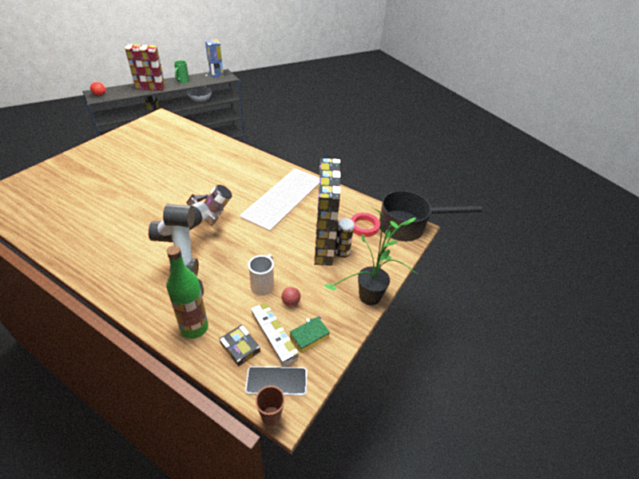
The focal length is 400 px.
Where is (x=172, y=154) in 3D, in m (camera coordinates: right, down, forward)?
(-0.625, -0.361, 1.716)

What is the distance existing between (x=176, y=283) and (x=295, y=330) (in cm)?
33.7

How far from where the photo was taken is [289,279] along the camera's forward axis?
4.119ft

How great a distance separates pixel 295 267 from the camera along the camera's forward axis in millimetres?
1293

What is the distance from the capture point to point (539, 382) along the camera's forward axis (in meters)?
1.882

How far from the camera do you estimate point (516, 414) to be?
5.792ft

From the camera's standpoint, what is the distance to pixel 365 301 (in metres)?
1.189

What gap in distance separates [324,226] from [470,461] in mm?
1178

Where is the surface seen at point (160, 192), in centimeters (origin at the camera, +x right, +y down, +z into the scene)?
(-60.1, -17.6, 152.5)

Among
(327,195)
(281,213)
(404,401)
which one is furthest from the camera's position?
(404,401)

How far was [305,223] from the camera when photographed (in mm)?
1445

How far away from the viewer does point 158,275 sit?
123.5 centimetres

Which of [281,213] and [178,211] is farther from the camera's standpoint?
[281,213]

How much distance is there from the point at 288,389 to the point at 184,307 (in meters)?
0.324

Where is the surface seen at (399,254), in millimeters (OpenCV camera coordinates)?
(270, 50, 1362)

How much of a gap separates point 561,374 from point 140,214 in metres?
1.986

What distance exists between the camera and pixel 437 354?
1957 millimetres

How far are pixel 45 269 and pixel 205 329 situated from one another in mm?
565

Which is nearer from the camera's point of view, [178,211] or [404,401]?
[178,211]

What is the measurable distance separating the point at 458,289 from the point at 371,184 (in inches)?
41.09

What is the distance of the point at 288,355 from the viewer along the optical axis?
1.026 meters

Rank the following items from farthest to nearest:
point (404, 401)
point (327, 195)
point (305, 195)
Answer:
point (404, 401), point (305, 195), point (327, 195)
